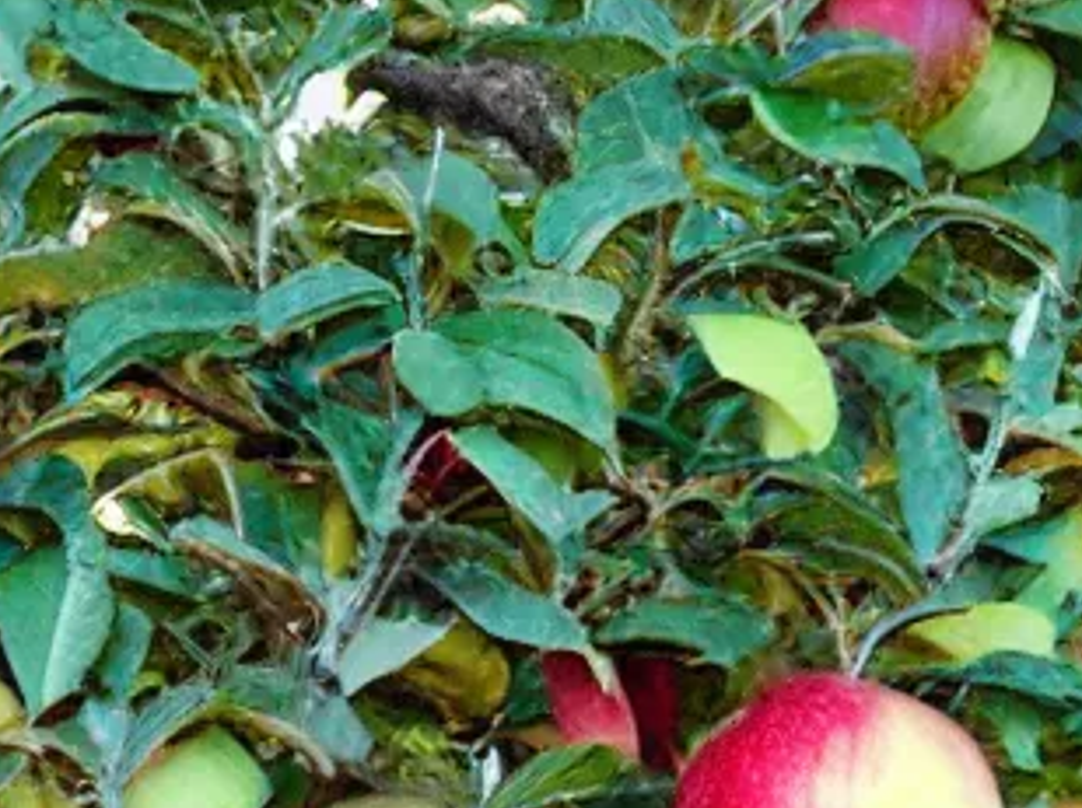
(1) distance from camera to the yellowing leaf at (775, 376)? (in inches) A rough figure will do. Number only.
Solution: 38
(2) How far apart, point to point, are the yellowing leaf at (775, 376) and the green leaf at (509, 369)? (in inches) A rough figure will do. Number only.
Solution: 3
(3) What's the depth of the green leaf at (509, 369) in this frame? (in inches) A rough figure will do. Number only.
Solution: 37
